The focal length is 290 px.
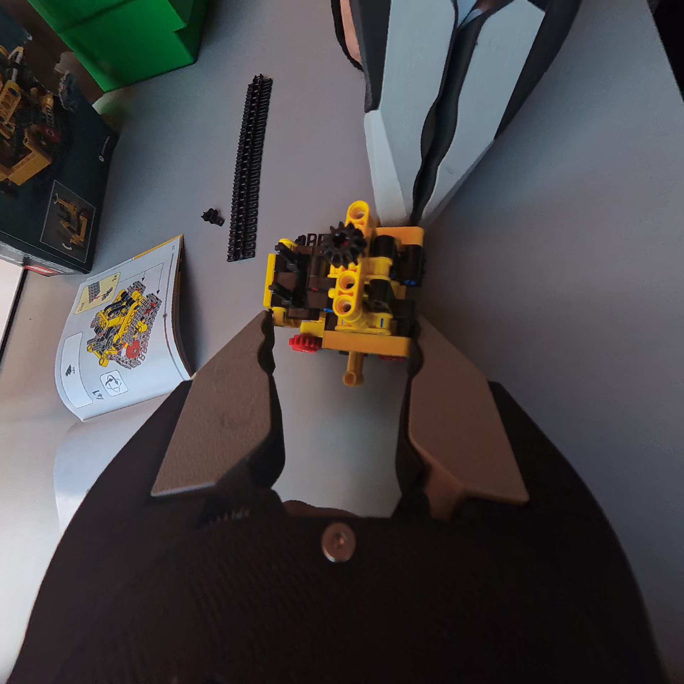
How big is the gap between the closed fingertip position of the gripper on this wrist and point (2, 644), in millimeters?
310

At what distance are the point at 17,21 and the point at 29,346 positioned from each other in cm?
24.2

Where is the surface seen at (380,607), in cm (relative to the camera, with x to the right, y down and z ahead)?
(0.6, 4.0, 4.3)

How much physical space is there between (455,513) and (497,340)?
0.326ft

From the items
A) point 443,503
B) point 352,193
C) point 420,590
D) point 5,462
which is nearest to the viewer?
point 420,590

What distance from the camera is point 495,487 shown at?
0.204ft

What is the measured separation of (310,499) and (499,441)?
112 millimetres

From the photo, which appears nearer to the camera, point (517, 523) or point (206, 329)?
point (517, 523)

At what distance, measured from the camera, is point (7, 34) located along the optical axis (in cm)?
18.9

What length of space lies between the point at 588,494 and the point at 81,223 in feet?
1.138

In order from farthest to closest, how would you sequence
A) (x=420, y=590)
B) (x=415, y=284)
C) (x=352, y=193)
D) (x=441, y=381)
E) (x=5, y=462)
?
(x=5, y=462), (x=352, y=193), (x=415, y=284), (x=441, y=381), (x=420, y=590)

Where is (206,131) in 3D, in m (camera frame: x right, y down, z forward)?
(-0.113, -0.174, 0.238)

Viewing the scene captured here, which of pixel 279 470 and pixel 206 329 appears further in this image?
pixel 206 329

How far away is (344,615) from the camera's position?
4.2 centimetres

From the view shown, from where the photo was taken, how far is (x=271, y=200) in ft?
0.662

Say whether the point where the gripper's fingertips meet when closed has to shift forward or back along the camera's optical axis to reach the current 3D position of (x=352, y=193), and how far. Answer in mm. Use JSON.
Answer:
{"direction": "forward", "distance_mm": 31}

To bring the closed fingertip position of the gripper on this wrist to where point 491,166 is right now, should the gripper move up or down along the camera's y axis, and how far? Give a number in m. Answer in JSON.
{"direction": "up", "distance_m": 0.083}

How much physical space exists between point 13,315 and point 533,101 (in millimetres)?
436

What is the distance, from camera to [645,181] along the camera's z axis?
13.5 cm

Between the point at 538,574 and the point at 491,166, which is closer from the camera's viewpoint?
the point at 538,574

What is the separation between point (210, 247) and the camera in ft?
0.689

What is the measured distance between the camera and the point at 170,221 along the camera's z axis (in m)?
0.228

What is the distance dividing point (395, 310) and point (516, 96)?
104 mm

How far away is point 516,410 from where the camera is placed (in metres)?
0.080

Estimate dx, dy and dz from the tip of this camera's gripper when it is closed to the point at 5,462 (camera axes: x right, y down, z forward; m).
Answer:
(-0.263, 0.110, 0.072)

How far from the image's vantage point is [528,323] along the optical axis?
13.8 centimetres

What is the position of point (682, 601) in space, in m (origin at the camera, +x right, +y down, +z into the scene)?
(0.123, 0.094, 0.104)
